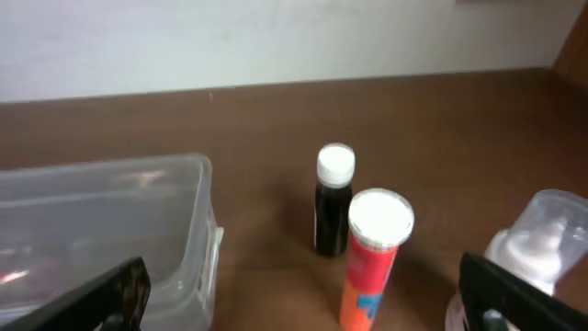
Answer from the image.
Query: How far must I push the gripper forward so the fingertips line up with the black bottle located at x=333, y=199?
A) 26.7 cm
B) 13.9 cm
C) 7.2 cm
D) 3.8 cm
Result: B
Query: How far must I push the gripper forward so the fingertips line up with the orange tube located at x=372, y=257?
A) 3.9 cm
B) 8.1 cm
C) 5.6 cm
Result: C
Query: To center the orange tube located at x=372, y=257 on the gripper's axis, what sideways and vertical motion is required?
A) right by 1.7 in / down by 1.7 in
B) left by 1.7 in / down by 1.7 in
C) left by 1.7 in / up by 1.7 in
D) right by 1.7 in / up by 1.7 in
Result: A
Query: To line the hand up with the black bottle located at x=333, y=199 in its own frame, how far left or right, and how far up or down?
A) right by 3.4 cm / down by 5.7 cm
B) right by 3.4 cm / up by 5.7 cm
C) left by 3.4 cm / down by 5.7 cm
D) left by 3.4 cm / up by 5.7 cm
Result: A
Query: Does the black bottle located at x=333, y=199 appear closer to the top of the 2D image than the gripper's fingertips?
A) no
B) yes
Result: B
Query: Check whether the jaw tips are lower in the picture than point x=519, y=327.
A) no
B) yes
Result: A
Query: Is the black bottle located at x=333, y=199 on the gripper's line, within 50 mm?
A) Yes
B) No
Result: B
